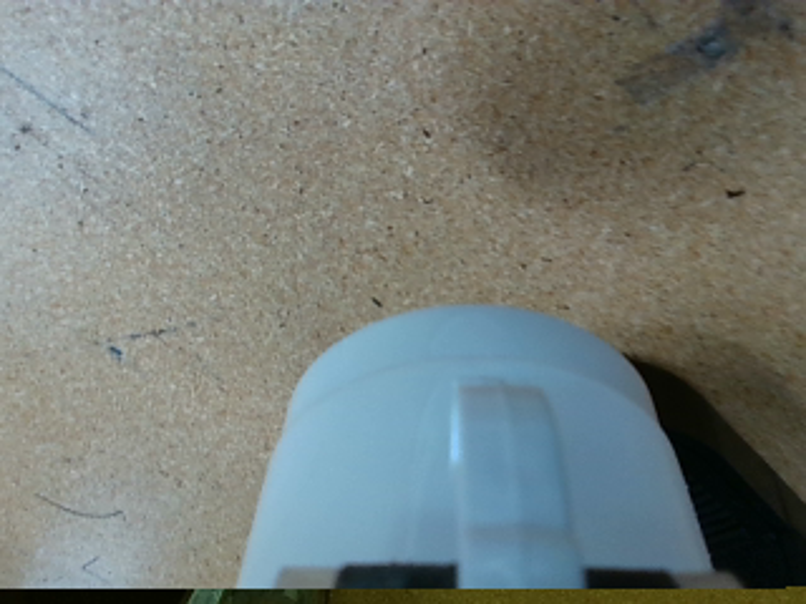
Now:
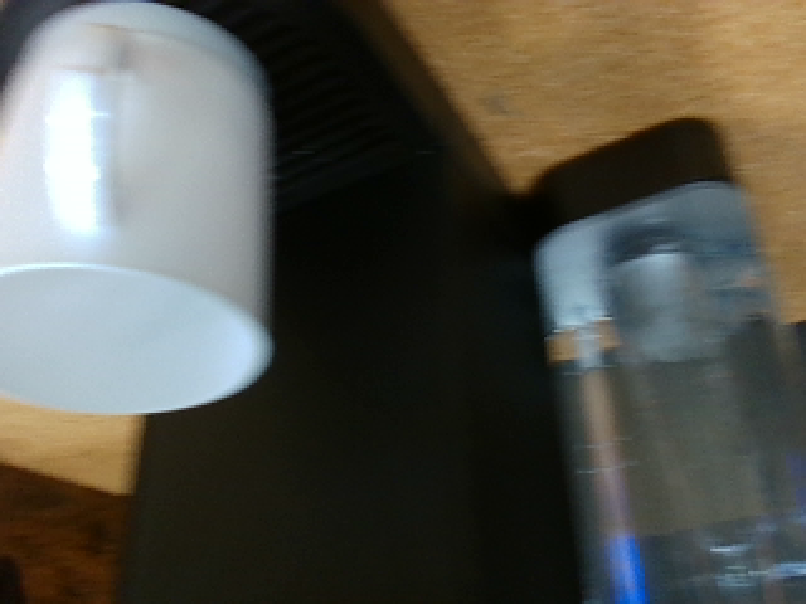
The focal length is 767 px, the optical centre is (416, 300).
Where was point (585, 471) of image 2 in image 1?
out of view
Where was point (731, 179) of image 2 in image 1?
out of view
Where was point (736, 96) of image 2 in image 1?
out of view
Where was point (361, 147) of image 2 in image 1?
[717, 530]
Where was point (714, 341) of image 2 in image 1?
out of view
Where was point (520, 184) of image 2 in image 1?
out of view
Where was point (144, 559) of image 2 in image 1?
out of view
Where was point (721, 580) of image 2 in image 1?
out of view
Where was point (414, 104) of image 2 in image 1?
[767, 500]
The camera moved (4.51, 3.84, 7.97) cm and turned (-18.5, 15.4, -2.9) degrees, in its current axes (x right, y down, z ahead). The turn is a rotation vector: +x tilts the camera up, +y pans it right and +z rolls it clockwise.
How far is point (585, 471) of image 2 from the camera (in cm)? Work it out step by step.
Same point in image 1: out of view, so can't triangulate
Depth by eye ≈ 26.2 cm
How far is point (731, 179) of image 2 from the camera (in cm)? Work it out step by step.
Same point in image 1: out of view, so can't triangulate
Depth by eye ≈ 27.9 cm
